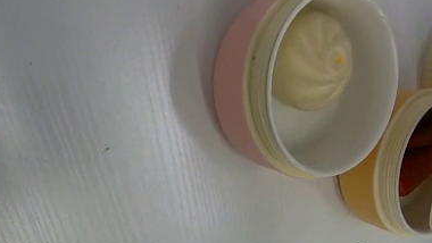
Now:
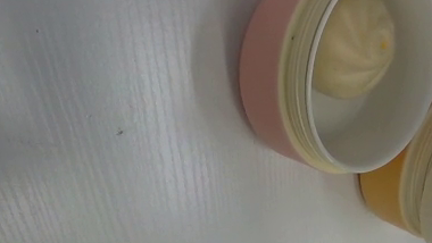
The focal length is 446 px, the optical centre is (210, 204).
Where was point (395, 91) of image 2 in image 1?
[360, 102]
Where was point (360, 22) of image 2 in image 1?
[317, 41]
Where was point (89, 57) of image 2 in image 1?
[76, 84]
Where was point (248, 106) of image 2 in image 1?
[223, 121]
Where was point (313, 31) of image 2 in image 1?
[270, 51]
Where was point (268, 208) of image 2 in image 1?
[251, 215]
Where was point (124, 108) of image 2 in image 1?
[110, 127]
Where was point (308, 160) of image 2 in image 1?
[278, 166]
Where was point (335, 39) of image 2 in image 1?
[295, 57]
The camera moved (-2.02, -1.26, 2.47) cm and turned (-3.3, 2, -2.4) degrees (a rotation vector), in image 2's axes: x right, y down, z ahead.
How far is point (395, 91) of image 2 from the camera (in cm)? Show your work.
Match in image 1: (360, 102)
Lens distortion: small
With the camera's turn undone = (360, 102) rotated by (3.3, -2, 2.4) degrees = (350, 82)
Disparity in x = 350 - 395 = -45 px
Pixels from centre = 350 - 210 = 140 px
Depth = (focal length · move right - pixels from centre · move ahead) / disparity = (446 · (-2.02) - 140 · 2.47) / (-45) = (-900.92 - 345.8) / (-45) = -1246.72 / (-45) = 27.7 cm
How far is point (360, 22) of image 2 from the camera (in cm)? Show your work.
Match in image 1: (317, 41)
Lens distortion: small
With the camera's turn undone = (317, 41) rotated by (3.3, -2, 2.4) degrees = (310, 17)
Disparity in x = 310 - 360 = -50 px
Pixels from centre = 310 - 210 = 100 px
Depth = (focal length · move right - pixels from centre · move ahead) / disparity = (446 · (-2.02) - 100 · 2.47) / (-50) = (-900.92 - 247) / (-50) = -1147.92 / (-50) = 23.0 cm
